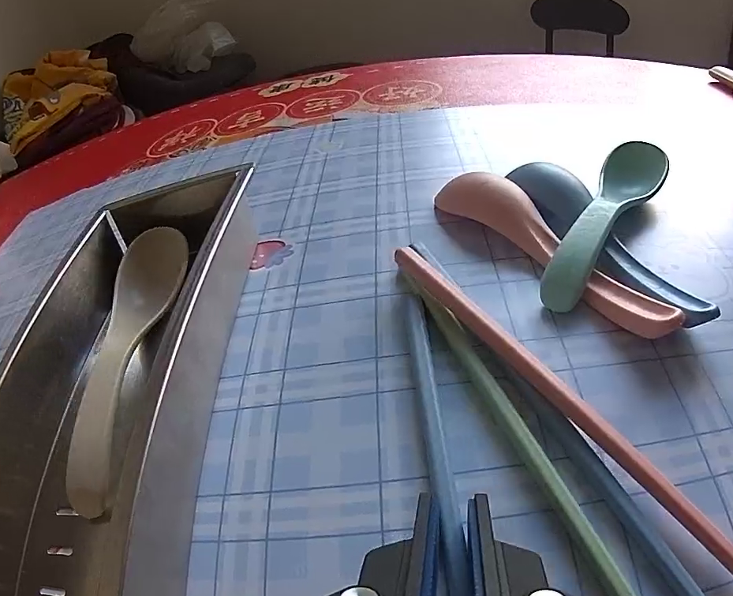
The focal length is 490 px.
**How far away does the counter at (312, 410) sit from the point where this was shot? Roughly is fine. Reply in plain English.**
That's 16 centimeters.

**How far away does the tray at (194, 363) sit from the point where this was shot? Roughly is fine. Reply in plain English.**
That's 15 centimeters.

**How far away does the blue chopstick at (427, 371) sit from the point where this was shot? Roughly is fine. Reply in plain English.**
That's 16 centimeters.

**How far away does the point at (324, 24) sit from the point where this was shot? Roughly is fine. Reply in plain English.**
That's 109 centimeters.

